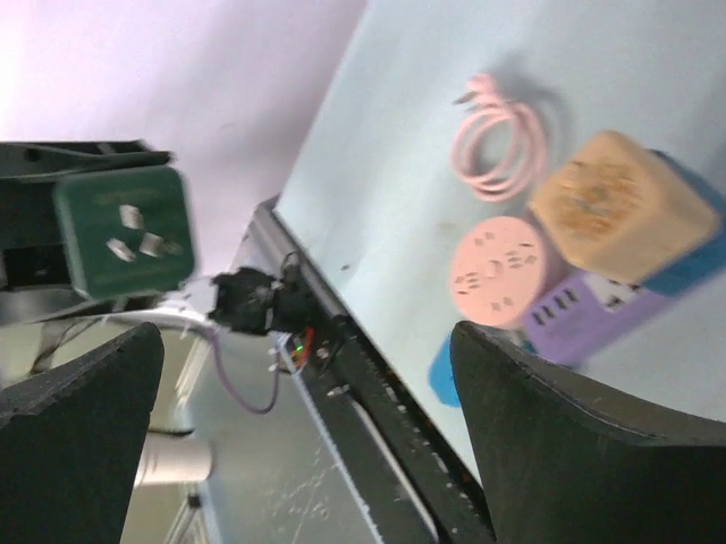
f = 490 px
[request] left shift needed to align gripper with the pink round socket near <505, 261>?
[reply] No.
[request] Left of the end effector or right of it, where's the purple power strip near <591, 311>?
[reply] right
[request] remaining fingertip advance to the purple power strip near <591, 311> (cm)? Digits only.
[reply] 12.4
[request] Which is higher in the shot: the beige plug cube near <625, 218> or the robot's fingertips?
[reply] The beige plug cube near <625, 218>.
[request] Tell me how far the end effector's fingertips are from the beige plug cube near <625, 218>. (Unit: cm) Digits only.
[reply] 18.0
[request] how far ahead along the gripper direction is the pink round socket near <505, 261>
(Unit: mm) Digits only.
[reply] 199
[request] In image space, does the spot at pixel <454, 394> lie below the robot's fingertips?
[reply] Yes.
